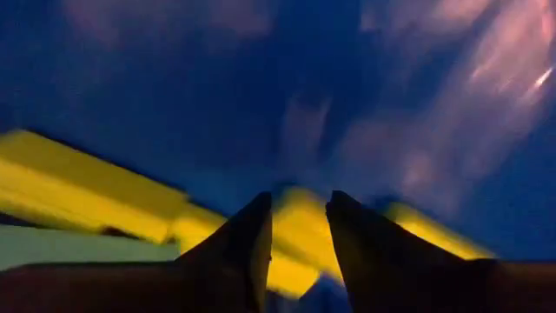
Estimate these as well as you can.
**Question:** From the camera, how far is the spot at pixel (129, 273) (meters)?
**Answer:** 0.034 m

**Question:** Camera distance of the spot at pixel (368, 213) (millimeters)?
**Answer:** 84 mm

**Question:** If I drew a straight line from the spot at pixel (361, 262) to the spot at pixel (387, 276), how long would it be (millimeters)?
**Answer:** 14 mm

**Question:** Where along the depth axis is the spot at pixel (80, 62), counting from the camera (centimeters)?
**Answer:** 12.9 cm

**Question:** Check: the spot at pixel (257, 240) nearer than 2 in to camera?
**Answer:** no

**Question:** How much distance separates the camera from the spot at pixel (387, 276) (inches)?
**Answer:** 2.5 in

